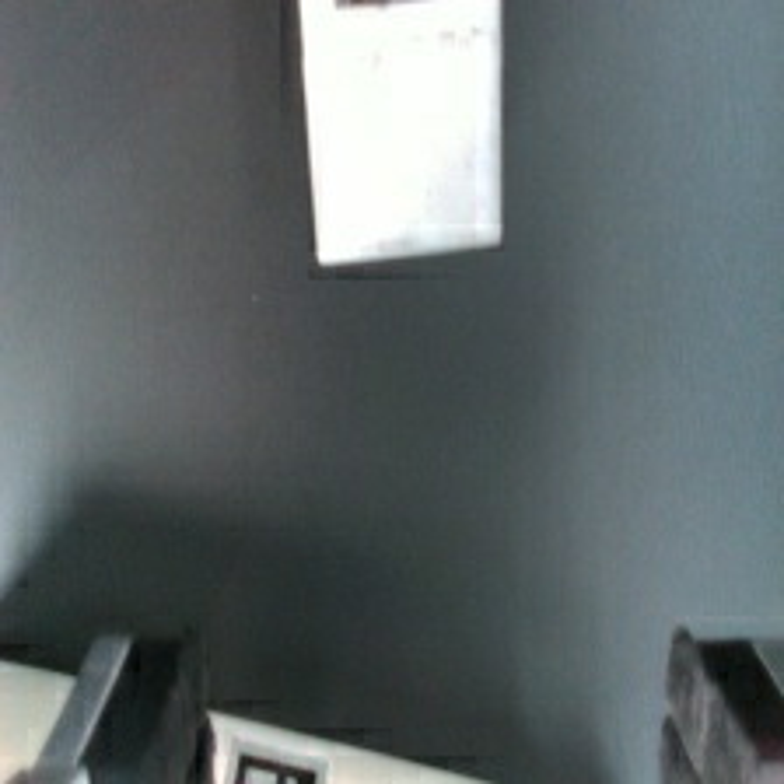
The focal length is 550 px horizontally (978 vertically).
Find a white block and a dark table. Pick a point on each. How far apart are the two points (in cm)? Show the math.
White block: pixel (404, 134), depth ~ 8.8 cm
Dark table: pixel (526, 456), depth ~ 13.3 cm
Difference across the image ~ 4.4 cm
Depth difference = 13.3 - 8.8 = 4.5 cm
Distance = sqrt(difference across the image**2 + depth difference**2) = sqrt(4.4**2 + 4.5**2) = 6.3 cm
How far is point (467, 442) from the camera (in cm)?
13.1
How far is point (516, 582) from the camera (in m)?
0.140
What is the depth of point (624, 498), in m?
0.136
